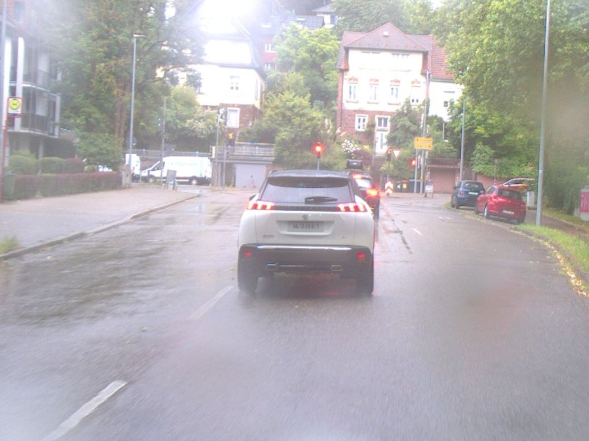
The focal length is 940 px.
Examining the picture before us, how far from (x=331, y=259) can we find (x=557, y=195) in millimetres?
46056

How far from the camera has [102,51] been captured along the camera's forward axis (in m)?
57.5

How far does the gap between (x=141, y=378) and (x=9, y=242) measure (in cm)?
1004

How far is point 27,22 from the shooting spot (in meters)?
60.0

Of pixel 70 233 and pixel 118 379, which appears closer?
pixel 118 379

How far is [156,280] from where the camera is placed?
1152 centimetres

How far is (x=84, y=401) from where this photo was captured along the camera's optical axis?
6478mm

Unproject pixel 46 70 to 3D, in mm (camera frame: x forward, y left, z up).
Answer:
(63077, 15934, 9321)

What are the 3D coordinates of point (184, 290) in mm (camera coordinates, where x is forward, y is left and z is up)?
(11802, 1331, -812)

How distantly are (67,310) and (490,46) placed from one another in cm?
2921

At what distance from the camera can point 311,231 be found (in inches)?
449

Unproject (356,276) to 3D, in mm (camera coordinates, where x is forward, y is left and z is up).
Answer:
(11749, -773, -660)

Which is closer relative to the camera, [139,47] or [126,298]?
[126,298]

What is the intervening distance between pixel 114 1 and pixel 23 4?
18.6 feet

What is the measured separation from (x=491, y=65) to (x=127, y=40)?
27.7 m

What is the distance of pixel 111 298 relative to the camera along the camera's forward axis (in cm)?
1139

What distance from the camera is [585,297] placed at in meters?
12.3

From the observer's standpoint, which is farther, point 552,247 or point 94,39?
point 94,39

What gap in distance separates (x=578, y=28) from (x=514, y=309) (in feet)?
80.5

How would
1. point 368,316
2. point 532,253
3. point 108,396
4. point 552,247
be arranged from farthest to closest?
1. point 552,247
2. point 532,253
3. point 368,316
4. point 108,396

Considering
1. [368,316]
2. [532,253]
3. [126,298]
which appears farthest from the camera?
[532,253]

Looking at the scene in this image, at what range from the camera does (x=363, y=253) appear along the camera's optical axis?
37.7 feet

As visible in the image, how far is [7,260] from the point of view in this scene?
15.9 metres
